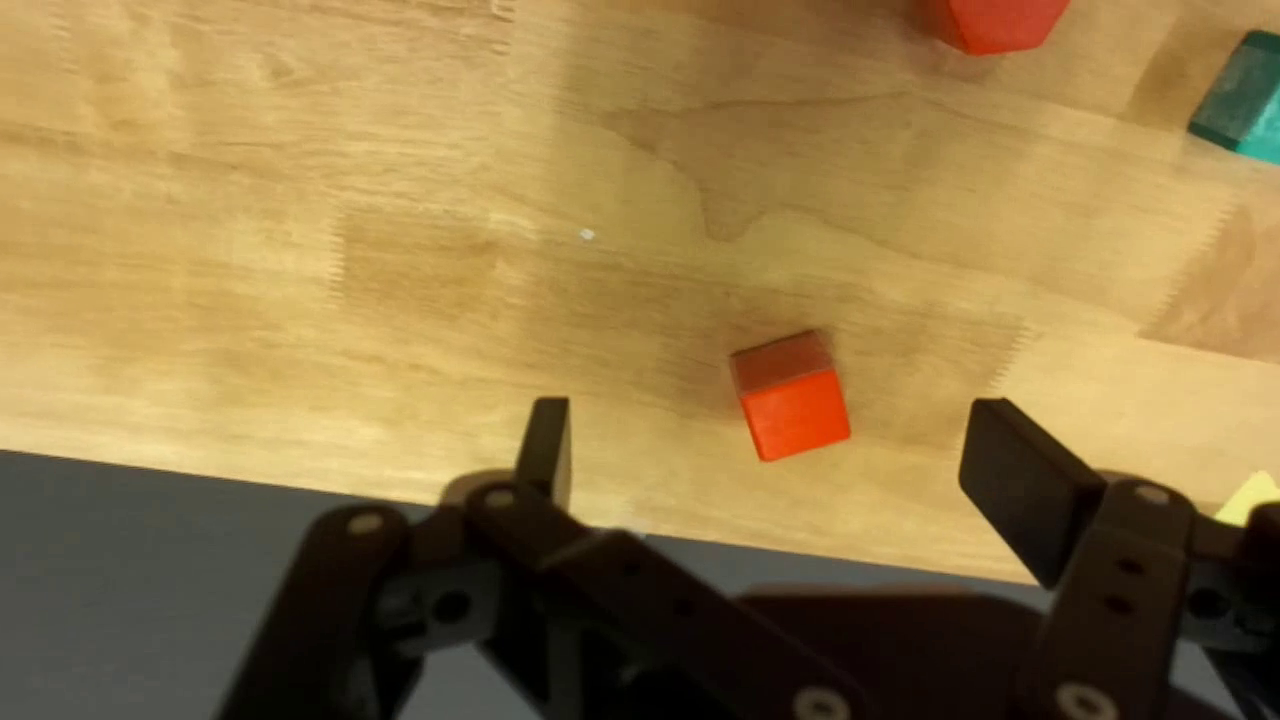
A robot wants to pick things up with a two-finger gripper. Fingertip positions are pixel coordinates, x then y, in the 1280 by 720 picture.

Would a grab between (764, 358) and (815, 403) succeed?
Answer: No

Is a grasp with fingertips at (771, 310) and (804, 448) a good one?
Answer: Yes

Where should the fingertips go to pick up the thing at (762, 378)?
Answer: [[715, 406], [857, 363]]

